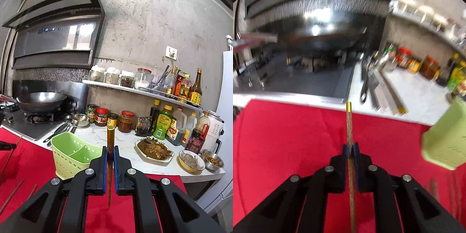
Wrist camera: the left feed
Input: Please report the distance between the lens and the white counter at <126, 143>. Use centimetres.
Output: 59.4 cm
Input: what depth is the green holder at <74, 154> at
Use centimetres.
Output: 26.4 cm
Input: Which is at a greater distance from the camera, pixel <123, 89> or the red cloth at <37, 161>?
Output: pixel <123, 89>
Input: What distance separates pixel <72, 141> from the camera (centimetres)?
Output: 32.1 cm
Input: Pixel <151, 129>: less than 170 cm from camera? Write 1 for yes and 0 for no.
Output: 1
